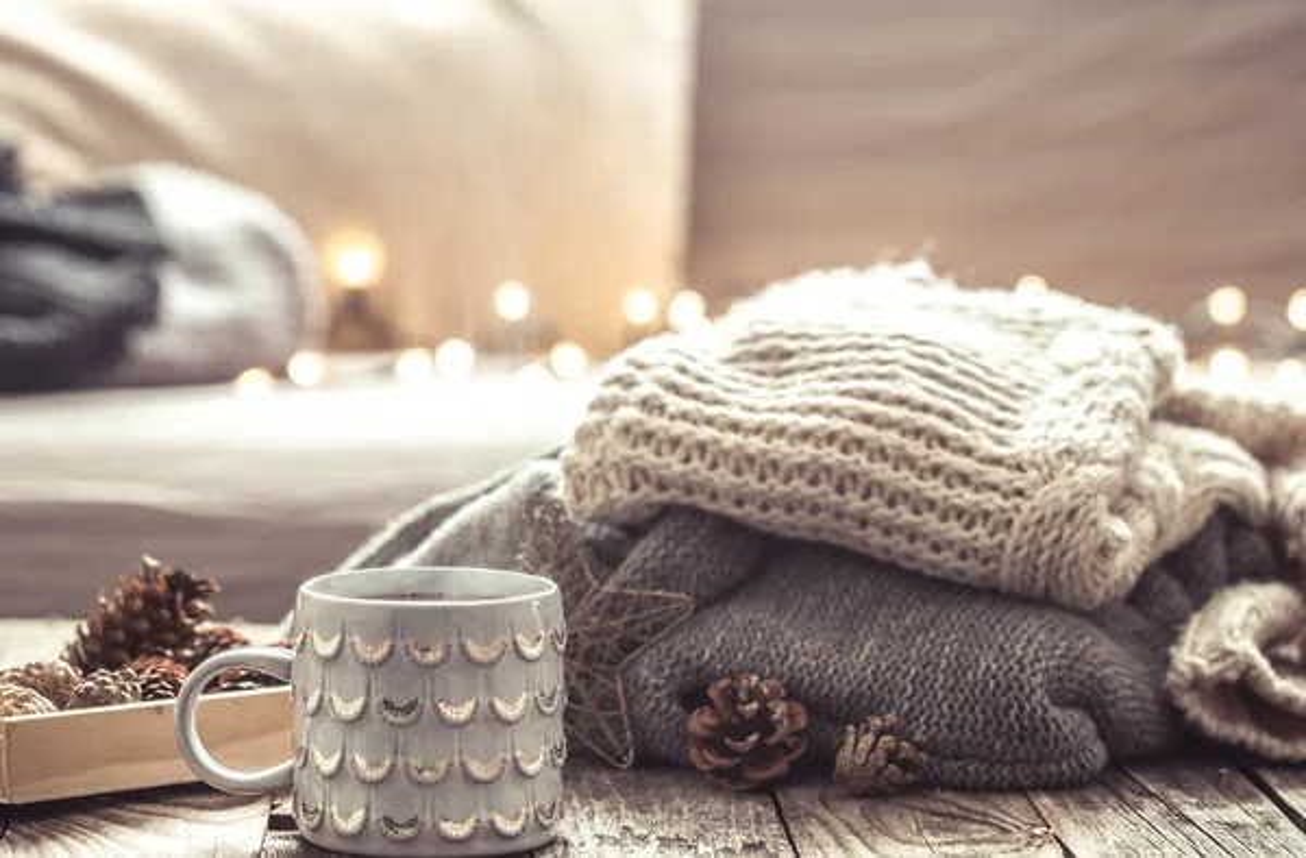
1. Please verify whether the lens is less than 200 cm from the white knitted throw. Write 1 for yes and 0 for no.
1
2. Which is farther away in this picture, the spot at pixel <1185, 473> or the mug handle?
spot at pixel <1185, 473>
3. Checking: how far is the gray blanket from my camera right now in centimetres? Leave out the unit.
109.3
